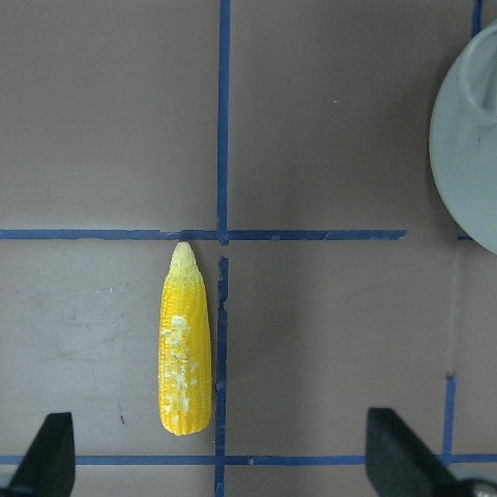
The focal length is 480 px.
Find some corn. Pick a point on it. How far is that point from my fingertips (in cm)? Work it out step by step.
Where the fingertips would meet: at (216, 422), depth ≈ 16.0 cm
Corn: at (183, 351), depth ≈ 44.8 cm
Forward = object depth - fingertip depth = 44.8 - 16.0 = 28.8 cm
Right of the fingertips ≈ -0.8 cm
Down from the fingertips ≈ 3.7 cm
Total distance = √(forward² + right² + down²) = √(28.8² + (-0.8)² + 3.7²) = 29.0 cm
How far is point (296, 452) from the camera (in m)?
0.506
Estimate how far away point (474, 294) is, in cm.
49.0
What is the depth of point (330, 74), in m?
0.465
